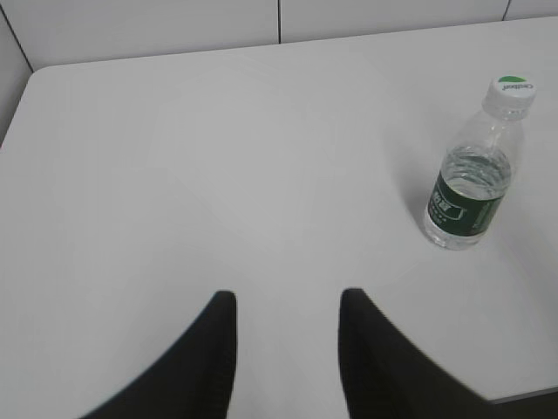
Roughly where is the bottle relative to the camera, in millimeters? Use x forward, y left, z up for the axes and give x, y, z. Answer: (364, -169, 25)
